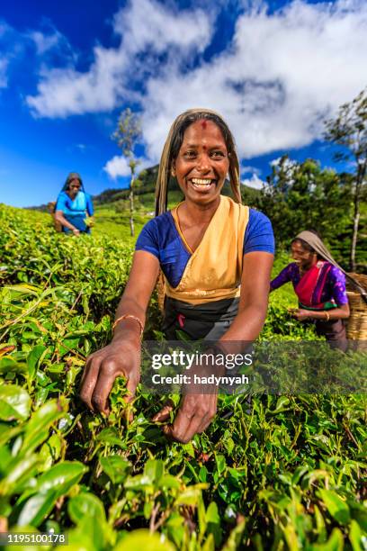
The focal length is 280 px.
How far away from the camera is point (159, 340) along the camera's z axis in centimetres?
182

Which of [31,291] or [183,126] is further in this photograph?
[183,126]

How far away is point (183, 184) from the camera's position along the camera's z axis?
7.54ft

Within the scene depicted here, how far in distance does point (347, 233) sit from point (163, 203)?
47.2 meters

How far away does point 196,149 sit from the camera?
2.16m

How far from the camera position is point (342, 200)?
27391 mm

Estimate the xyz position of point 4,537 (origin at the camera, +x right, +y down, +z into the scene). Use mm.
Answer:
(-253, 368, 398)

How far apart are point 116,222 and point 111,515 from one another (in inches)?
2330

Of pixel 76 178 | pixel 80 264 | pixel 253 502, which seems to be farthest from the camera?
pixel 76 178

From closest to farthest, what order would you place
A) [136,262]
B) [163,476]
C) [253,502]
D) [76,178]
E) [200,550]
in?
[200,550], [163,476], [253,502], [136,262], [76,178]

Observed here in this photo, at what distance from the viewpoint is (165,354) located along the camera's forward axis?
1374mm

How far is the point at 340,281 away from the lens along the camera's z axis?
475 cm

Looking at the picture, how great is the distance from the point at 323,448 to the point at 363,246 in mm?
44992

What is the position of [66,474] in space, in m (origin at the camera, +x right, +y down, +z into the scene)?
(-0.23, 0.38, 0.54)

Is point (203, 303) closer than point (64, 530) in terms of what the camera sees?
No

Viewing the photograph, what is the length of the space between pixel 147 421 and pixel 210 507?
0.34 metres

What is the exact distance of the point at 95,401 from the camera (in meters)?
0.85

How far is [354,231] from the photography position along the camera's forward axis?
77.6 ft

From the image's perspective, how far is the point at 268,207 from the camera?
24.3m

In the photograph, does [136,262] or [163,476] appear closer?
[163,476]

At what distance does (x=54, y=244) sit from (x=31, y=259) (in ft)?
3.04

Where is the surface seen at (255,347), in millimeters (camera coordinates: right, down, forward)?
(454, 460, 1795)

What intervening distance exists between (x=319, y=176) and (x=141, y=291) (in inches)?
1502
